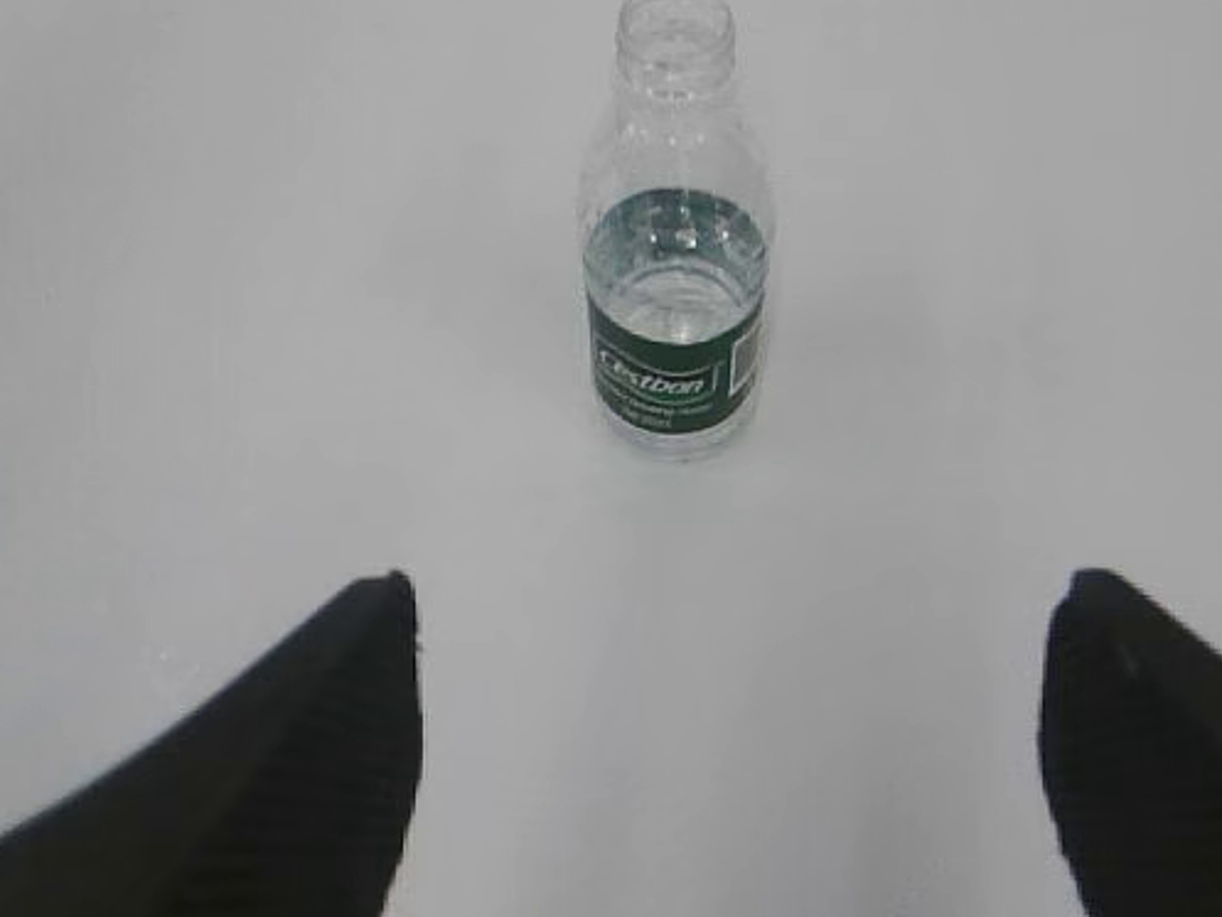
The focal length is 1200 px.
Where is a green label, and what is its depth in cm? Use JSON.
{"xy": [662, 387], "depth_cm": 37.5}
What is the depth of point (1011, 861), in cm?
35.1
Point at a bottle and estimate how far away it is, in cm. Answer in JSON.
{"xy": [672, 197], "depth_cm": 32.6}
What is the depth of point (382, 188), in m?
0.491
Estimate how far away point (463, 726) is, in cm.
36.9
